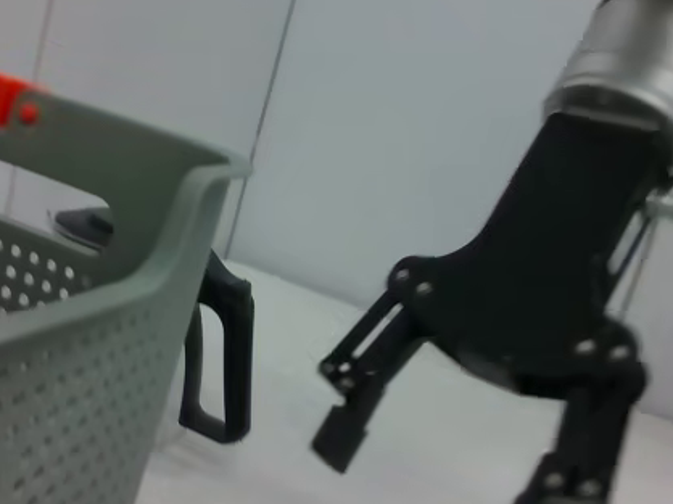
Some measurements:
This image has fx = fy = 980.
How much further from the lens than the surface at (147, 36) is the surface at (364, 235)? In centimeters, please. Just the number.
20.4
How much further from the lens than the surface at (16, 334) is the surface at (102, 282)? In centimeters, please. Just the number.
17.6
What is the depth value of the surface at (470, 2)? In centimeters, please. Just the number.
88.7
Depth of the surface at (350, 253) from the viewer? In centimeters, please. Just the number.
95.1
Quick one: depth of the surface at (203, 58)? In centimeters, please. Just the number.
82.8
